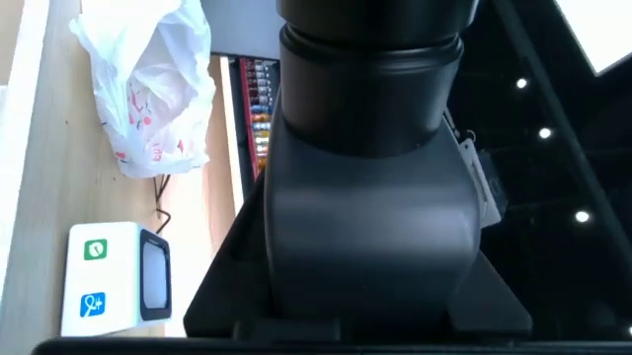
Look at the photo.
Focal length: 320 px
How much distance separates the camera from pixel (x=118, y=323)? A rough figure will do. The z-distance from the camera to pixel (x=118, y=323) is 10 inches.
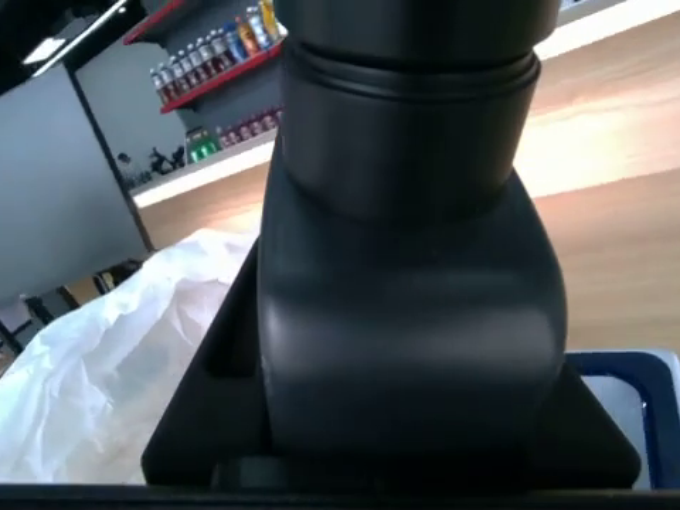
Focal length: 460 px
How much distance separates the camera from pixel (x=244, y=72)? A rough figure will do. The z-distance from the camera to pixel (x=244, y=72) is 88 inches.
